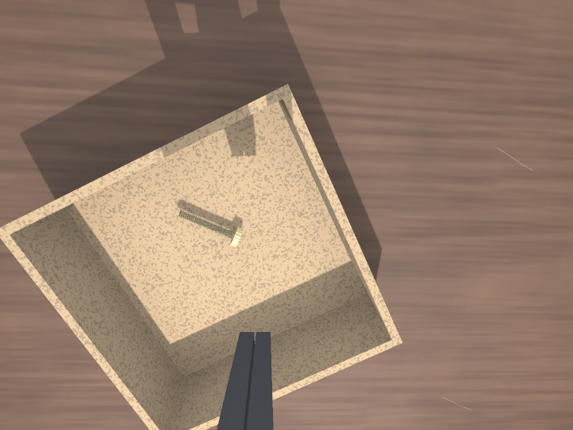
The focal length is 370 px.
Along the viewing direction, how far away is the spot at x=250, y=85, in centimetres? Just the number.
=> 20.8
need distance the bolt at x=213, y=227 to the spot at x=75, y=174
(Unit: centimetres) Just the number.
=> 8.5
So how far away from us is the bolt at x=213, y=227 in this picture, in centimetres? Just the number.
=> 21.9
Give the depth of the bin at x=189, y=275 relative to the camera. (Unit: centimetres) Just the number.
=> 23.5
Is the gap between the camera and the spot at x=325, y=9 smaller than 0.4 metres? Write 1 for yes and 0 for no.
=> 1
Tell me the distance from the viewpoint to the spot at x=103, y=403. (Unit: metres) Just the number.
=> 0.262
